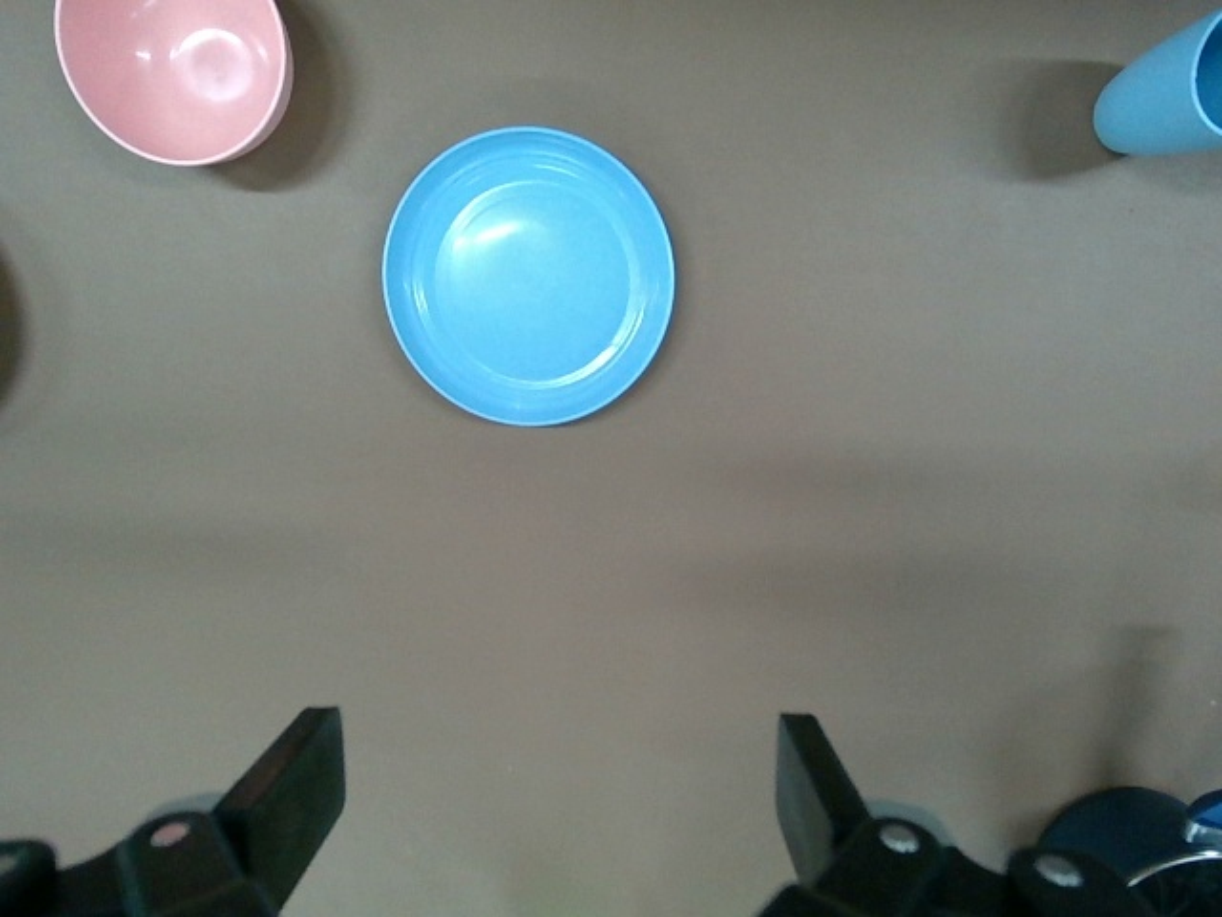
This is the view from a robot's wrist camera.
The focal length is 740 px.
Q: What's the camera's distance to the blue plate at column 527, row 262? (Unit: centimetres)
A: 52.1
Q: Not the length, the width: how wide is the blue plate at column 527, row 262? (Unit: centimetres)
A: 19.9
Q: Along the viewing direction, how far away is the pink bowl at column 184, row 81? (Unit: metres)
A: 0.484
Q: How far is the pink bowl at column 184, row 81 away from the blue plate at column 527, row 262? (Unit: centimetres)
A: 25.3
